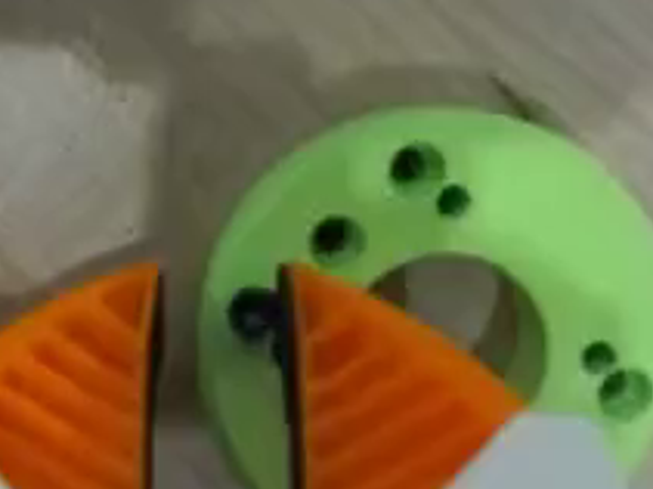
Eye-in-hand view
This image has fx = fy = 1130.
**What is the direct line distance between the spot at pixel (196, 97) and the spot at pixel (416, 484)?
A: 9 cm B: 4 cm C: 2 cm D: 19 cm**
A

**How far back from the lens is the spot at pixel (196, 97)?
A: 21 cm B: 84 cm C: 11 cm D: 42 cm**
A

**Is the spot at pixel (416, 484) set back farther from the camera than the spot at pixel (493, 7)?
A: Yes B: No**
B

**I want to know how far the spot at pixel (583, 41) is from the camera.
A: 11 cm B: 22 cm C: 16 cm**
B

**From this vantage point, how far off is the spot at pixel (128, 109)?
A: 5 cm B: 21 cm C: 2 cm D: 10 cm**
B

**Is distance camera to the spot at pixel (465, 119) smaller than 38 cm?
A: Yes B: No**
A

